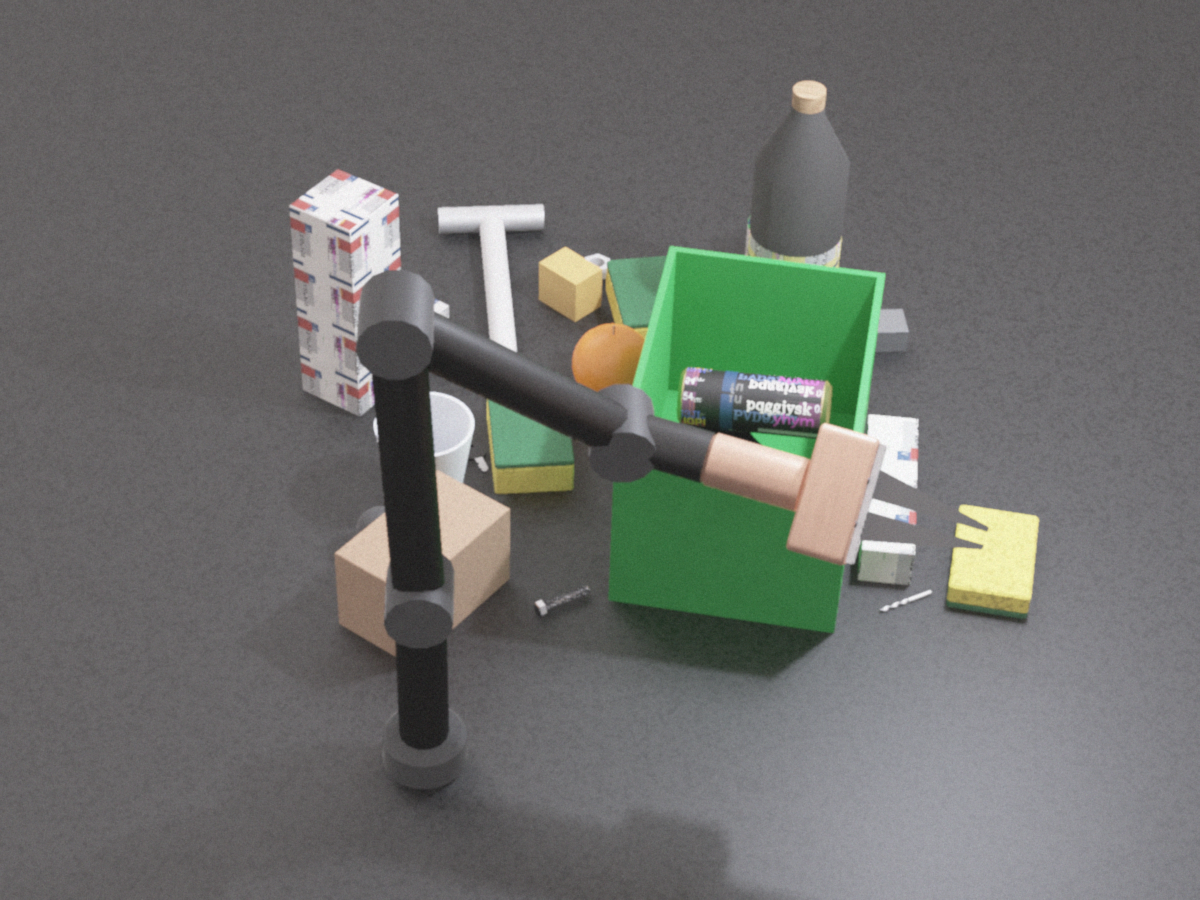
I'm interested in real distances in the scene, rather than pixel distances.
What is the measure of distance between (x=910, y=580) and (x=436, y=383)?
51.2 cm

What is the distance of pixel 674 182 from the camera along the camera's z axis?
256.3 cm

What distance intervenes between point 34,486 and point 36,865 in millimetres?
446

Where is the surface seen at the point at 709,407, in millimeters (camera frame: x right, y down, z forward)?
(98, -38, 2103)

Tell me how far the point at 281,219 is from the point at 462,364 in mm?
883

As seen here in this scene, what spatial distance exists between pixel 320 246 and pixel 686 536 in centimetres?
43.9

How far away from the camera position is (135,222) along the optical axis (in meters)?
2.48

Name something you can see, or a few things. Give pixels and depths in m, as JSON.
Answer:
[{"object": "hammer", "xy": [494, 254], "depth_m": 2.413}, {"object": "sponge", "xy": [995, 566], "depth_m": 2.085}]

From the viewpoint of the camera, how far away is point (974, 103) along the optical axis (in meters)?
2.70

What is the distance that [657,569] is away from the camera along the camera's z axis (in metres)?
2.04

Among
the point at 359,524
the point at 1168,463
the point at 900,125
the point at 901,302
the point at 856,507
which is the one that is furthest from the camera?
the point at 900,125

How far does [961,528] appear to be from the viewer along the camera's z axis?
6.957ft

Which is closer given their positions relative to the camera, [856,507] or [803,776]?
[856,507]

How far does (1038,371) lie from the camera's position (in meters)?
2.33

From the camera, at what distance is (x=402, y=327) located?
159.9 cm

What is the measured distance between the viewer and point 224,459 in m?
2.20

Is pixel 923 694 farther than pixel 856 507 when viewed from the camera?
Yes

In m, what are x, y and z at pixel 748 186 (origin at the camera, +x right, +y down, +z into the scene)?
(0.161, -0.286, 2.561)
